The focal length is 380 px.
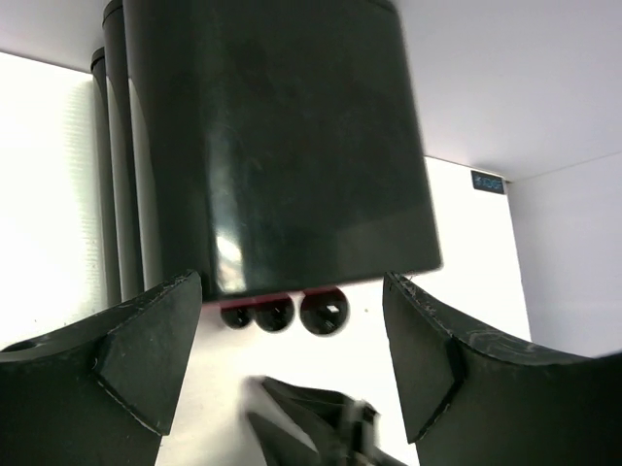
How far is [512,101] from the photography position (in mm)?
424

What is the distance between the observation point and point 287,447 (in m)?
0.30

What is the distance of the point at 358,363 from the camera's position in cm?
42.8

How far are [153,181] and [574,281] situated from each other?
2.427 feet

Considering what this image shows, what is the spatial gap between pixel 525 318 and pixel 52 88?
0.73m

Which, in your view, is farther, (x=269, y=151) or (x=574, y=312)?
(x=574, y=312)

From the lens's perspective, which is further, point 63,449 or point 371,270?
point 371,270

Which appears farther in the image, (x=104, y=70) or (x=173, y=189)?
(x=104, y=70)

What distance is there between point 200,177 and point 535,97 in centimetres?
41.7

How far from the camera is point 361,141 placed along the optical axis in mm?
218

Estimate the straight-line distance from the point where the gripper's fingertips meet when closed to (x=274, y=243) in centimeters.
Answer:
3.0

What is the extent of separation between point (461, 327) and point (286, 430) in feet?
0.92

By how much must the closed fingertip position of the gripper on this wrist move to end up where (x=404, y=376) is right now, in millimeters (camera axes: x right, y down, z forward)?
(36, 26, -34)

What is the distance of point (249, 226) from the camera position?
16.9 cm

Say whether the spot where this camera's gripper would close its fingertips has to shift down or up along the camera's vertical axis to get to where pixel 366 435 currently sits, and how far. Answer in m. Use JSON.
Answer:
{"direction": "down", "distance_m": 0.125}

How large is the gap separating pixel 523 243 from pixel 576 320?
0.16 m

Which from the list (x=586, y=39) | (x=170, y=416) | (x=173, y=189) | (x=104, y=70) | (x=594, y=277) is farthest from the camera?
(x=594, y=277)

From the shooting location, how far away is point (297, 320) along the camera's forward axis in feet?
1.28

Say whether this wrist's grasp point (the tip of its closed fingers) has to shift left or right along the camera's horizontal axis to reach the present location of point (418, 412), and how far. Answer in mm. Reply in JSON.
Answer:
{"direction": "right", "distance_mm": 36}

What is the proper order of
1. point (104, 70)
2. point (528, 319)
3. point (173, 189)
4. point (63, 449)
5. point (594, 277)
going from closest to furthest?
point (63, 449) < point (173, 189) < point (104, 70) < point (594, 277) < point (528, 319)

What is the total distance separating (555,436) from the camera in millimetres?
52

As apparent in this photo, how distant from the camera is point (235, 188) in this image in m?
0.17

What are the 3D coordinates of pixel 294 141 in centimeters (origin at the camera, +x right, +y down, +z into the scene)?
(-0.4, -4.8, 19.1)

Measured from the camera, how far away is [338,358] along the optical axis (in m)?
0.41

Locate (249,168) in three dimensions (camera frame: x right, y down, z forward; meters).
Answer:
(-0.025, -0.031, 0.174)

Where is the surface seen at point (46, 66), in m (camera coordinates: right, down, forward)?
(-0.203, -0.134, 0.297)

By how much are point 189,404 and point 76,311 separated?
0.12 metres
